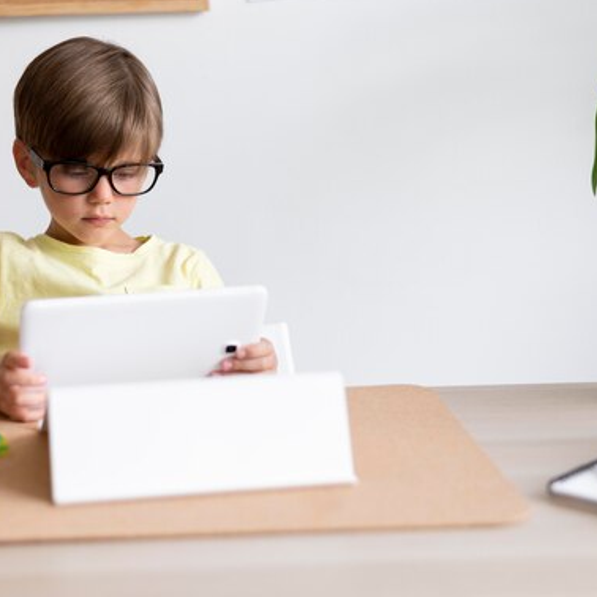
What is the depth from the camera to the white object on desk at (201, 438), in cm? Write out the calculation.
Edges: (48, 448), (350, 427)
Real size across the view ≈ 22.5 cm
Size in the image = √((350 - 48)² + (448 - 427)²) = 303 px
Focal length ≈ 1140 px
Distance from the camera = focal length × real size / size in the image = 1140 × 22.5 / 303 = 84.7 cm
